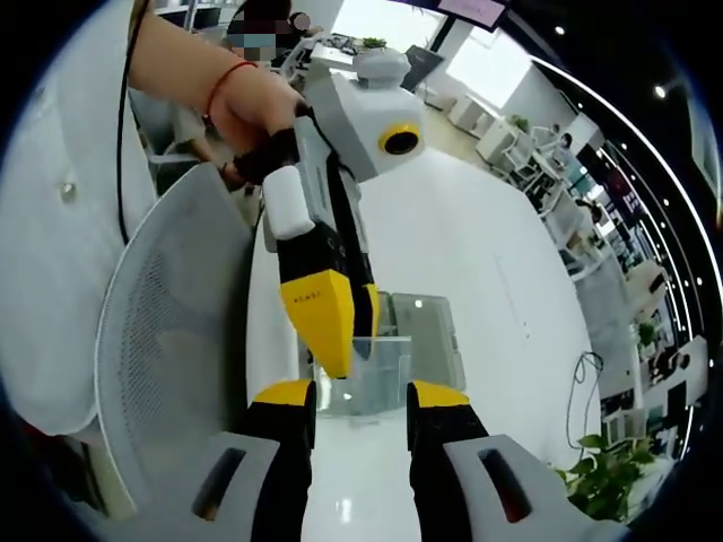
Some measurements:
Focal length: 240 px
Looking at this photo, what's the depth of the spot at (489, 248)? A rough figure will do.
About 58 cm from the camera.
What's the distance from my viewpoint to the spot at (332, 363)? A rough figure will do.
It's roughly 11 cm from the lens.
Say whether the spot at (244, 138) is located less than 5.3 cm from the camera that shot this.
nope
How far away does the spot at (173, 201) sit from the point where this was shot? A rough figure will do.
The depth is 18 cm.
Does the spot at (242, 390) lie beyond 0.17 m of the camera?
yep
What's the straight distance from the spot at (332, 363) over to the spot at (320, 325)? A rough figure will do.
~2 cm
